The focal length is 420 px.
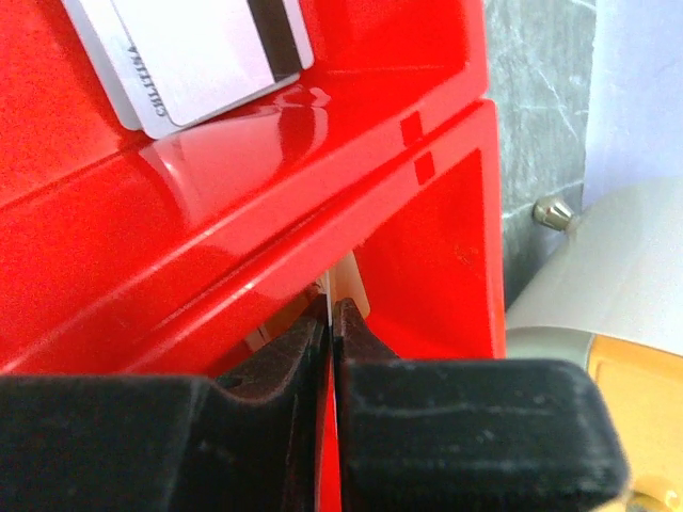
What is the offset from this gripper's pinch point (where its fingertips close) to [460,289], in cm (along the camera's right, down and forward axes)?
(4.3, -0.3, 0.3)

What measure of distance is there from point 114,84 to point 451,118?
8.8cm

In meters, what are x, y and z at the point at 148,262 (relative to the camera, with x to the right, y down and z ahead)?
(-0.031, 0.002, 0.064)

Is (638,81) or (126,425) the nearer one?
(126,425)

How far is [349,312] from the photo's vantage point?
12.5cm

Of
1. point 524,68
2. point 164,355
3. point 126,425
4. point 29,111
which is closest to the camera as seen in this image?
point 126,425

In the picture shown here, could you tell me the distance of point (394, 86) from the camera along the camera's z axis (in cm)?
10.7

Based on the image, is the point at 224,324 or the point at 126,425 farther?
the point at 224,324

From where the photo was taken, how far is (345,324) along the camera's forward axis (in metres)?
0.112

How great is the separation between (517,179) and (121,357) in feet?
0.992

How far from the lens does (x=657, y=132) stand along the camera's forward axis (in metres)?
0.363

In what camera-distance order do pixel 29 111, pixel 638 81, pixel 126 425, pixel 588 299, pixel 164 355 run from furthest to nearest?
pixel 638 81 → pixel 588 299 → pixel 29 111 → pixel 164 355 → pixel 126 425

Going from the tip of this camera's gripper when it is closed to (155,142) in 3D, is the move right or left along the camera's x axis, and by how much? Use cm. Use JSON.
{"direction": "left", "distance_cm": 5.3}

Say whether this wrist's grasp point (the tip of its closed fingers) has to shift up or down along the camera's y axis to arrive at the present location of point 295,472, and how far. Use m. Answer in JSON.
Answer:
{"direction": "down", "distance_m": 0.018}

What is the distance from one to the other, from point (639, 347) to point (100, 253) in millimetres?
213

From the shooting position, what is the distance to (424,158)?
0.323 feet

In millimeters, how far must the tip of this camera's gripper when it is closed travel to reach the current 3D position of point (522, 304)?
161

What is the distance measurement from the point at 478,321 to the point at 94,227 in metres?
0.127

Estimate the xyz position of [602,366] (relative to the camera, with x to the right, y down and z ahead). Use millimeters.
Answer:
(121, 54, 199)

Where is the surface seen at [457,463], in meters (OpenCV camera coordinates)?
(0.008, 0.015, 0.029)

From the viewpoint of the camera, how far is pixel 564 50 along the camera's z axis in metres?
0.310

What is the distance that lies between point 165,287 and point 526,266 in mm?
349

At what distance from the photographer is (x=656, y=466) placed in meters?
0.211

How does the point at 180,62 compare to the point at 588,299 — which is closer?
the point at 180,62

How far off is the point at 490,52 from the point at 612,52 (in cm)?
18.3

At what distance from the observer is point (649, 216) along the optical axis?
0.265m

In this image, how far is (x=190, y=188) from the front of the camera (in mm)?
85
